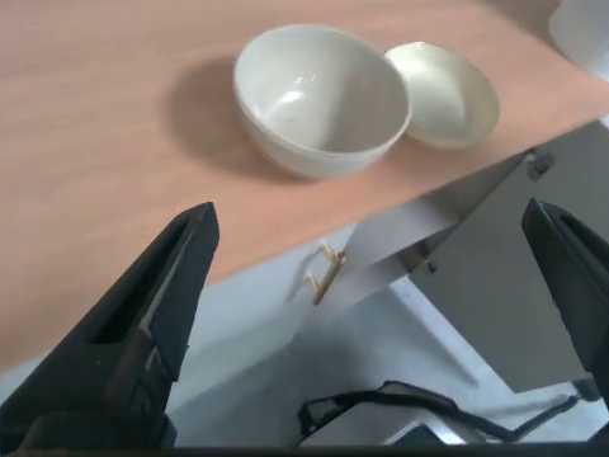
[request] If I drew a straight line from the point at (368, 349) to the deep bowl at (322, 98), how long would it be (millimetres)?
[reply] 822
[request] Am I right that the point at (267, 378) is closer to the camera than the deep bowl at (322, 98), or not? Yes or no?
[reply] no
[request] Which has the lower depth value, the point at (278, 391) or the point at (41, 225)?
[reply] point at (41, 225)
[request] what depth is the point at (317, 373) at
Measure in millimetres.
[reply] 1009
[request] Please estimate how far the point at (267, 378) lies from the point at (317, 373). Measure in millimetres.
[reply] 123
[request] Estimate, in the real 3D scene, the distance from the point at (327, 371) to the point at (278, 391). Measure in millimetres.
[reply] 129
